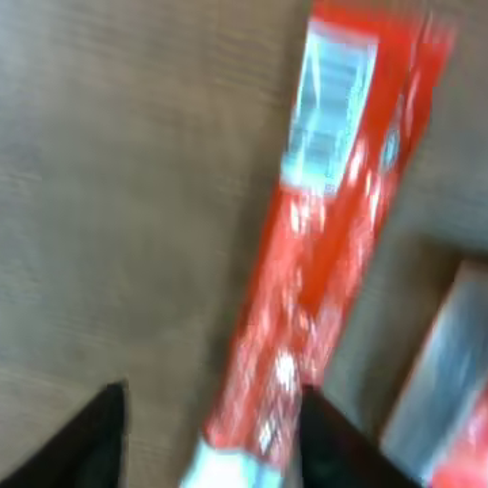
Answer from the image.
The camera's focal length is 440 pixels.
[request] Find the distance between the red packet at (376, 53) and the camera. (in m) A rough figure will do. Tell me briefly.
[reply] The camera sees the red packet at (376, 53) at a depth of 0.10 meters.
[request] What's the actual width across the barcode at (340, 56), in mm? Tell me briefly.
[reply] The width across the barcode at (340, 56) works out to 15 millimeters.
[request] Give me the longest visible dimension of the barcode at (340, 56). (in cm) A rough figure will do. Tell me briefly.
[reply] From one end to the other, the barcode at (340, 56) is roughly 3 centimeters.
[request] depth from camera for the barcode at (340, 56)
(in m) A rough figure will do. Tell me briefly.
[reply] In camera coordinates, the barcode at (340, 56) has a depth of 0.10 meters.
